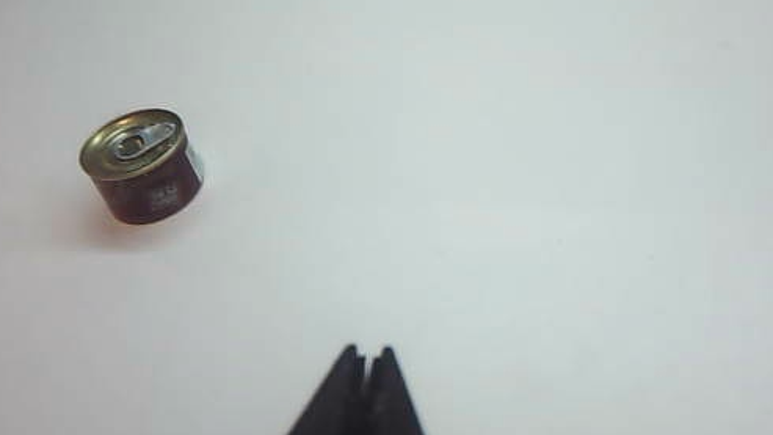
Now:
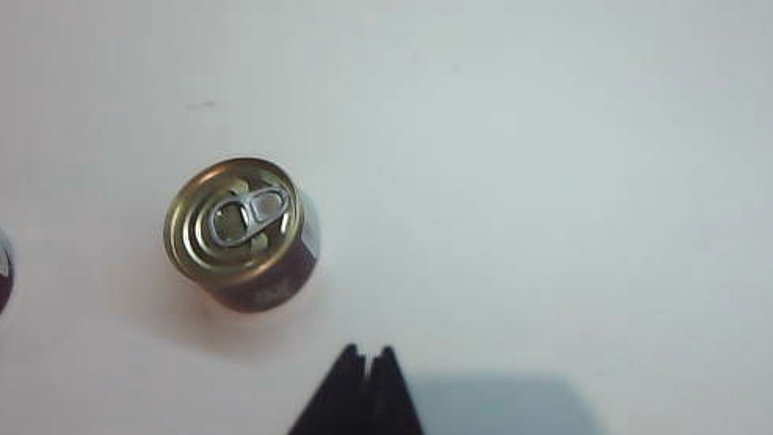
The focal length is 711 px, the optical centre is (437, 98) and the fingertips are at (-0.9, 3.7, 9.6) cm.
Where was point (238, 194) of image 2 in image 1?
[137, 131]
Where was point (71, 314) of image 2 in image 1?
[2, 251]
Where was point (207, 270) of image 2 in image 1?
[111, 171]
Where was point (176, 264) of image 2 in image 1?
[87, 170]
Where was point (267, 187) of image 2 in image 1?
[160, 123]
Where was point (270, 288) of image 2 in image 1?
[162, 188]
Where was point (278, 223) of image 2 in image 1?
[167, 140]
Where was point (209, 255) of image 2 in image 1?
[115, 163]
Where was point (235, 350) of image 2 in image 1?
[136, 247]
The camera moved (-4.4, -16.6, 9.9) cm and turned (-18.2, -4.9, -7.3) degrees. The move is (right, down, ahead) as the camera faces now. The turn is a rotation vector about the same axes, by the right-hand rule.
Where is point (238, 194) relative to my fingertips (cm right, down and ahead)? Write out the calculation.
In image 1: (137, 131)
Lens distortion: small
Without the rotation = (137, 131) rotated by (18.2, 4.9, 7.3) degrees = (208, -132)
Parallax in y = -132 - 194 = -326 px
Pixels from centre = -132 - 98 = -230 px
Depth = (focal length * move down - pixels from centre * move ahead) / parallax = (711 * (-16.6) - (-230) * 9.9) / (-326) = (-11802.6 - (-2277)) / (-326) = -9525.6 / (-326) = 29.2 cm
Right of the camera = (x - centre x) * depth / focal length = (238 - 437) * 29.2 / 711 = -8.2 cm
Down from the camera = (y - centre y) * depth / focal length = (194 - 98) * 29.2 / 711 = 3.9 cm
Offset = (right, down, depth) - fingertips = (-8.2, 3.9, 29.2) - (-0.9, 3.7, 9.6) = (-7.3, 0.2, 19.6) cm
Would closing now pinch that exact spot? no
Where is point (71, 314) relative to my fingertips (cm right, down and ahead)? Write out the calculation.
In image 1: (2, 251)
Lens distortion: small
Without the rotation = (2, 251) rotated by (18.2, 4.9, 7.3) degrees = (83, -29)
Parallax in y = -29 - 314 = -343 px
Pixels from centre = -29 - 98 = -127 px
Depth = (focal length * move down - pixels from centre * move ahead) / parallax = (711 * (-16.6) - (-127) * 9.9) / (-343) = (-11802.6 - (-1257.3)) / (-343) = -10545.3 / (-343) = 30.7 cm
Right of the camera: about -15.7 cm
Down from the camera: about 9.2 cm
Offset = (right, down, depth) - fingertips = (-15.7, 9.2, 30.7) - (-0.9, 3.7, 9.6) = (-14.8, 5.5, 21.1) cm
Would closing now pinch that exact spot? no
